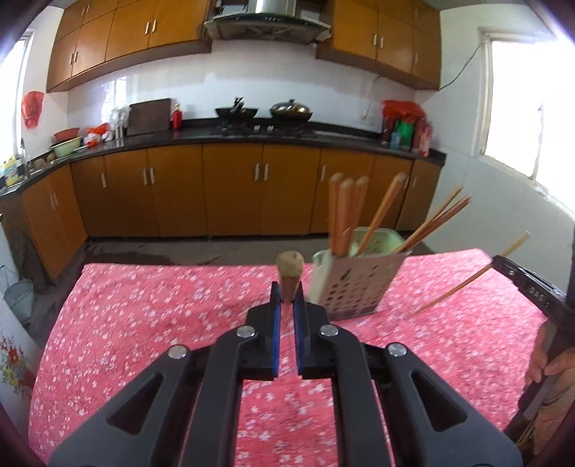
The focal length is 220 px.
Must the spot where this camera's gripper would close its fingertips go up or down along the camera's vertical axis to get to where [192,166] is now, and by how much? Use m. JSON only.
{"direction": "up", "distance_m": 0.472}

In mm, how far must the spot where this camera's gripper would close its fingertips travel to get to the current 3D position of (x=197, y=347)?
233

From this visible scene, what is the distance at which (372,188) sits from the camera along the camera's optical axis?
5.185 ft

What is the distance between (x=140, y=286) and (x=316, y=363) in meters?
0.412

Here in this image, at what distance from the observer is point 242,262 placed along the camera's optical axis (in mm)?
1436

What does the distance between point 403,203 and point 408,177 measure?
237 millimetres

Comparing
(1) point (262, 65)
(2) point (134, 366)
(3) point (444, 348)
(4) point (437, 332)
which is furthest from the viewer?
(1) point (262, 65)

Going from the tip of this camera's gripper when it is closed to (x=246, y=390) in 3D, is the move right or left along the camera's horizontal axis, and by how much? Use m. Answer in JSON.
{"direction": "left", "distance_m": 0.052}

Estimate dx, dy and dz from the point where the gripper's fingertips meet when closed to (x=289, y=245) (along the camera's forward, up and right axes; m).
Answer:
(1.526, -0.047, 0.023)

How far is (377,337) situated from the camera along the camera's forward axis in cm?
31.6

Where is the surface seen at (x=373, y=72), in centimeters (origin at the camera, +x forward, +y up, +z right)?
(155.9, 153.7, 82.7)

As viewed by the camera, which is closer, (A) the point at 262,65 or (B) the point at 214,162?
(B) the point at 214,162

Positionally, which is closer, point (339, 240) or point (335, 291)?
point (339, 240)

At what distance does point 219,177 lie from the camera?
4.426 ft

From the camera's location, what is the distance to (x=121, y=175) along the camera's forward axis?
117.9 cm

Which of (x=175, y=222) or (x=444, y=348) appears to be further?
(x=175, y=222)

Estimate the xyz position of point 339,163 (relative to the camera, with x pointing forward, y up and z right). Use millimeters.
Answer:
(1439, 489, 362)

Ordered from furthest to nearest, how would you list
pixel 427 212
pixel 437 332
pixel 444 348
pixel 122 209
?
pixel 427 212
pixel 122 209
pixel 437 332
pixel 444 348

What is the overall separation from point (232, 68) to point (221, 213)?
124.1 centimetres

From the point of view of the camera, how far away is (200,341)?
28.3cm

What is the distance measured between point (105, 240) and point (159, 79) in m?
1.473

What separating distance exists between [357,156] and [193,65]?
155.1cm

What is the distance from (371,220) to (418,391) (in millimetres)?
1824

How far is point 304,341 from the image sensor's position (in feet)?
0.246

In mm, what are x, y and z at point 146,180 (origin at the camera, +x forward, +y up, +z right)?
(1245, 363, -946)

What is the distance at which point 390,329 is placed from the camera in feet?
1.083

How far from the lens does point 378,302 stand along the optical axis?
35.3cm
